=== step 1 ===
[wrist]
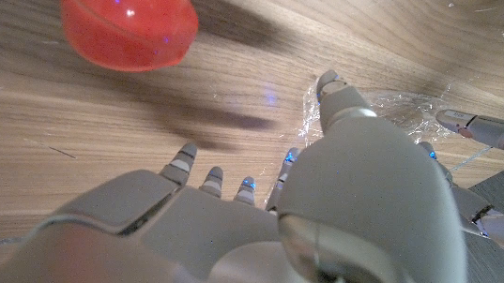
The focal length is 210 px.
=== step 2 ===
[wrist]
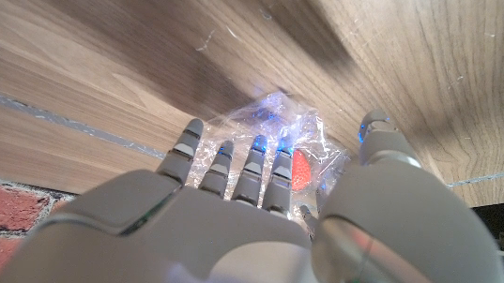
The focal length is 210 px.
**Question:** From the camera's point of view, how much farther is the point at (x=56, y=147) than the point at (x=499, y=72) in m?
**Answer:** around 0.112 m

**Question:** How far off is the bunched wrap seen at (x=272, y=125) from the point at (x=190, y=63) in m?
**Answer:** around 0.076 m

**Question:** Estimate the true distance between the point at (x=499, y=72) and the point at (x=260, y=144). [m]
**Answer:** around 0.187 m

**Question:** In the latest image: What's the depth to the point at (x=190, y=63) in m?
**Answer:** around 0.154 m

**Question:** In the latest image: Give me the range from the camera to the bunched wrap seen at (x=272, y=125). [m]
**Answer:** around 0.176 m

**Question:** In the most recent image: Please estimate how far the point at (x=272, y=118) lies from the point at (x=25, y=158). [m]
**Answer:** around 0.338 m

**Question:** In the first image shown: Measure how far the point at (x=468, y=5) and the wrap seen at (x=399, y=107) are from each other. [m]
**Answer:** around 0.100 m

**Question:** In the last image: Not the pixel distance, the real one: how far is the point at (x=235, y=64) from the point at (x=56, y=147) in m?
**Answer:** around 0.254 m

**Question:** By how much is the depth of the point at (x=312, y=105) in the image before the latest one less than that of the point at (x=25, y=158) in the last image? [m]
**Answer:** 0.076 m

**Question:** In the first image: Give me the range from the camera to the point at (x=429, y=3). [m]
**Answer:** around 0.158 m

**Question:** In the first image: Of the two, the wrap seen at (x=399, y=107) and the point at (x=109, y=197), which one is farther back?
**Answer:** the wrap seen at (x=399, y=107)

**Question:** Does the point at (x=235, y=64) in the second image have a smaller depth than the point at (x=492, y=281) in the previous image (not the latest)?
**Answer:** yes

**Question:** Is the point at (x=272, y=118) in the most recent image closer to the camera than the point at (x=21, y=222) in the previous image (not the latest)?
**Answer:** yes

